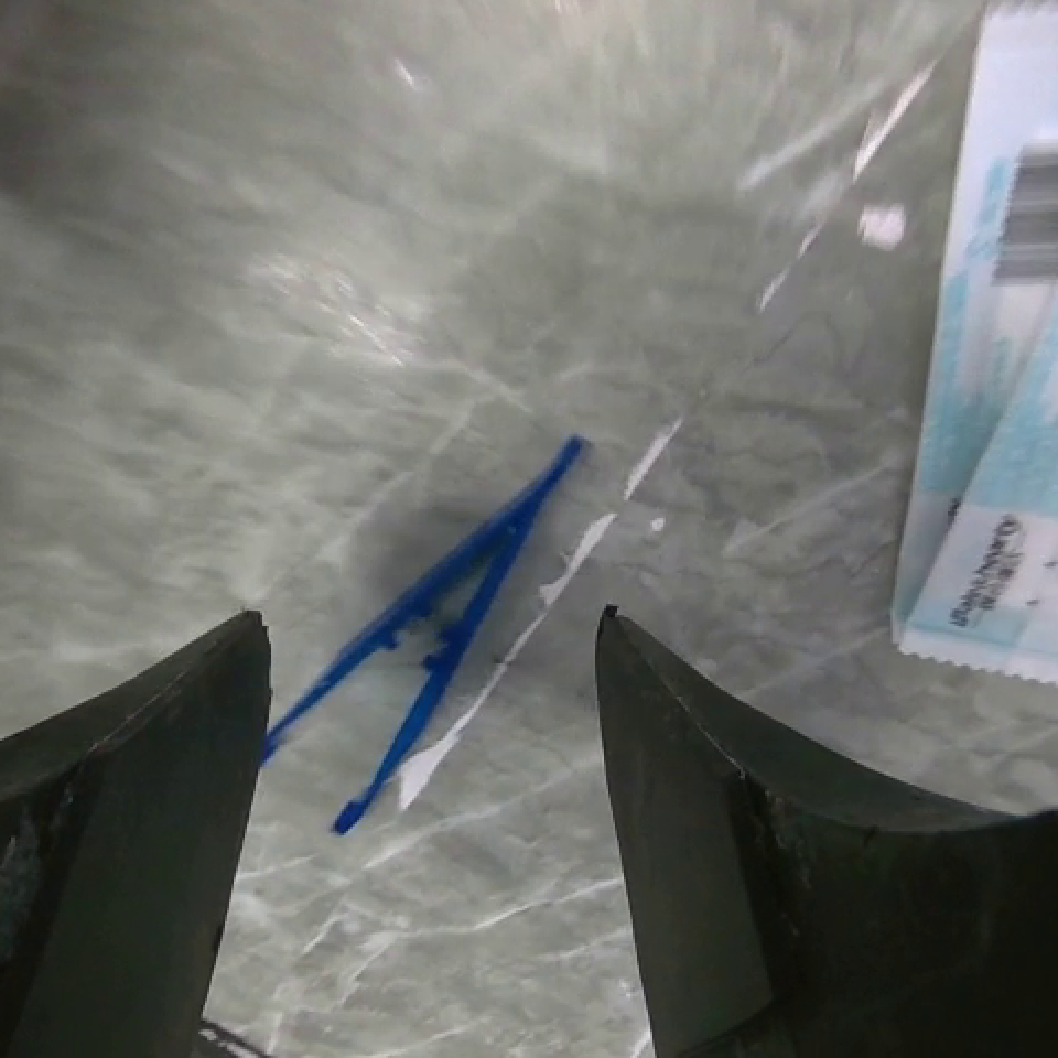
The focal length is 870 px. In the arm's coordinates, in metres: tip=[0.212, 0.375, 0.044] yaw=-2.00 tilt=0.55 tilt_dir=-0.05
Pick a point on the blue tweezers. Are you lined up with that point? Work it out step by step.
Blue tweezers: pixel (501, 534)
Spot straight below the gripper: (464, 572)
Gap right in the picture ≈ 0.007 m
Gap up in the picture ≈ 0.009 m
Picture right, in the arm's axes = (cos(yaw), sin(yaw)) = (cos(-2.00), sin(-2.00)) = (-0.416, -0.909)
Picture up, in the arm's axes = (-sin(yaw), cos(yaw)) = (0.909, -0.416)
Move = gap right × picture right + gap up × picture up = 0.007 × (-0.416, -0.909) + 0.009 × (0.909, -0.416) = (0.005, -0.010) m
Target = tip + move = (0.212, 0.375) + (0.005, -0.010) = (0.217, 0.365) m
Distance to move = √(0.005² + (-0.010)²) = 0.011 m
Lined up (within 0.02 m)? 0.011 < 0.02, so yes
